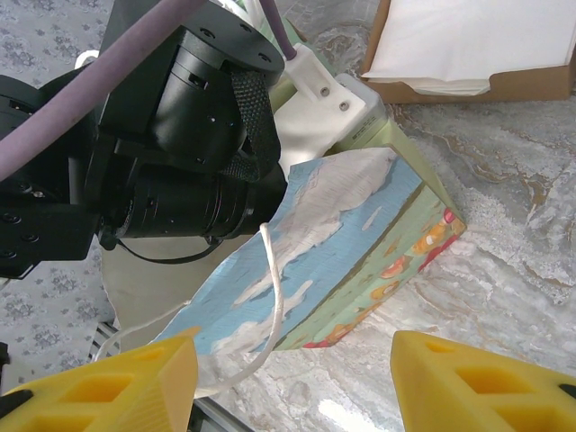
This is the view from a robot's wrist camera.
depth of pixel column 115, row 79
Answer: 104 millimetres
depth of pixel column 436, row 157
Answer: 404 millimetres
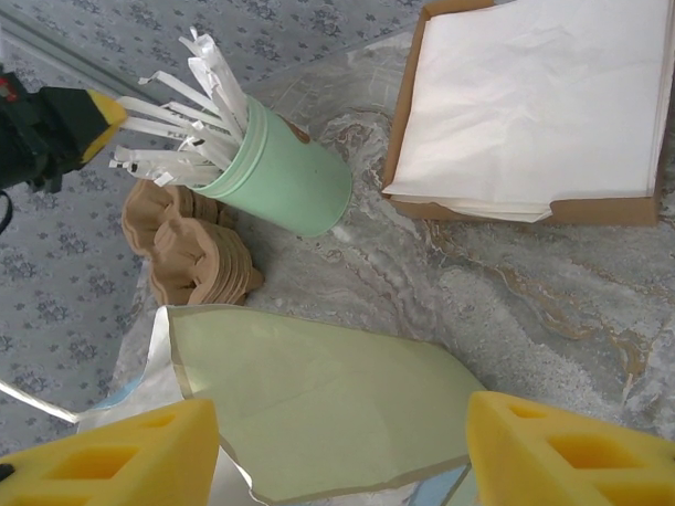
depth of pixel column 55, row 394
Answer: 710 millimetres
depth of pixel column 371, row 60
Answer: 538 millimetres
